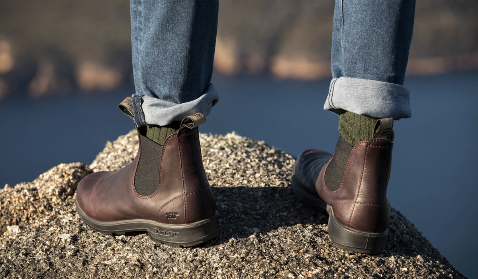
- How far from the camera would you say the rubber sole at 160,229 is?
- 88.1 centimetres.
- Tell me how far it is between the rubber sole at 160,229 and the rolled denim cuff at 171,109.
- 21.5 centimetres.
